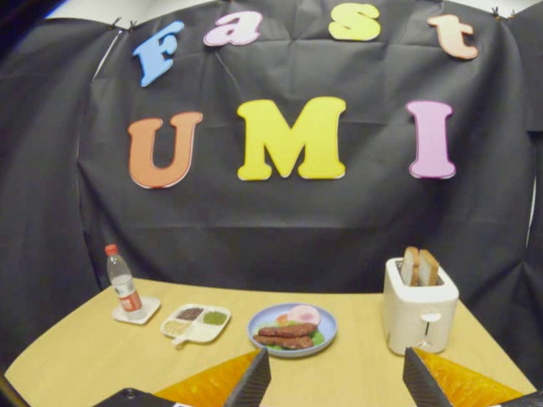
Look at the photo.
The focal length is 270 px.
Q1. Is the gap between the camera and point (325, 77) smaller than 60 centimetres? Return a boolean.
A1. false

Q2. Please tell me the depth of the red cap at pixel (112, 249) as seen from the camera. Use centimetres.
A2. 58.2 centimetres

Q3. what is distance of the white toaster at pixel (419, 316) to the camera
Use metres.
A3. 0.377 metres

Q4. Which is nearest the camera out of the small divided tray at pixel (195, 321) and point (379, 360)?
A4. point (379, 360)

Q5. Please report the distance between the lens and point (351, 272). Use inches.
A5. 32.0 inches

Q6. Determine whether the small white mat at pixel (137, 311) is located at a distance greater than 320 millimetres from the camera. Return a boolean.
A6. true

